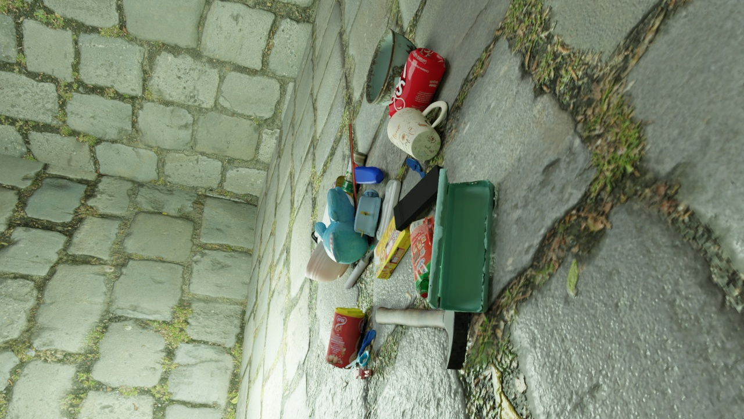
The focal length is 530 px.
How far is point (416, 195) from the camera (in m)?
0.959
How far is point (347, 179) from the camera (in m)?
1.400
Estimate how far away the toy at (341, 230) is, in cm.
123.0
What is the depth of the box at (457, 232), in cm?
72.5
